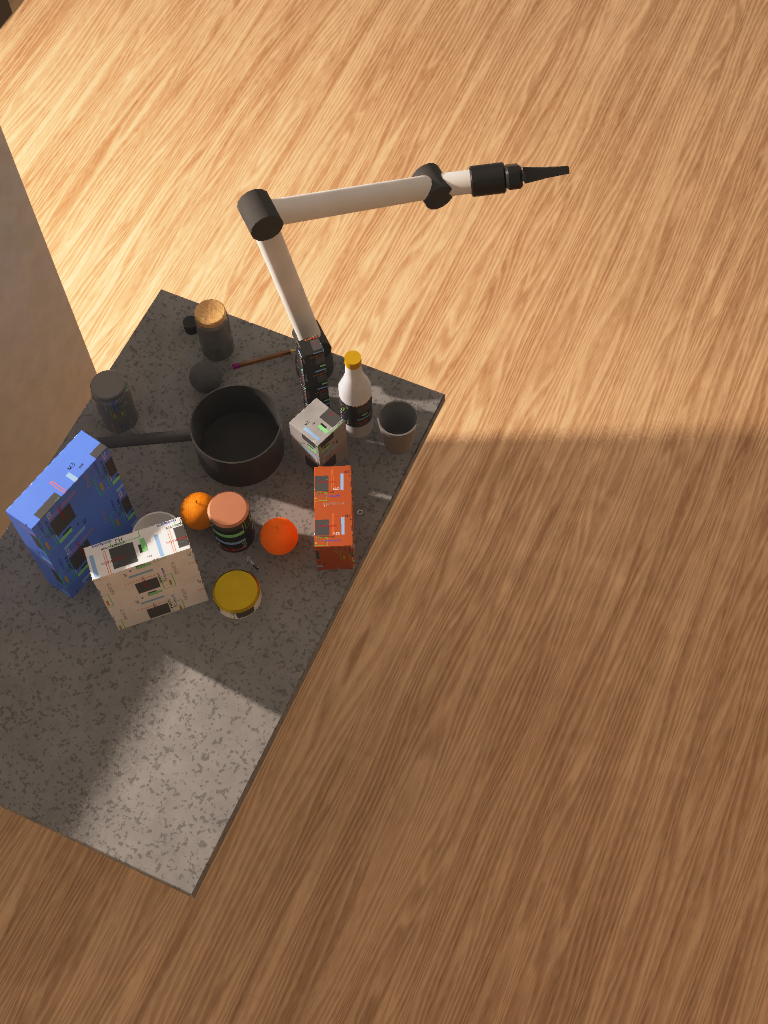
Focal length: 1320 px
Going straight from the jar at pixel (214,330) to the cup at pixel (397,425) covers 0.39 m.
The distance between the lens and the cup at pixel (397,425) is 2.51 m.
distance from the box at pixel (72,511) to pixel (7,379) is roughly 0.72 m
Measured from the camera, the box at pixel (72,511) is 2.21 m away.
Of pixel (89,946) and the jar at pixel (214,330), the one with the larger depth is pixel (89,946).
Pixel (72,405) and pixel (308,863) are 1.21 m apart.
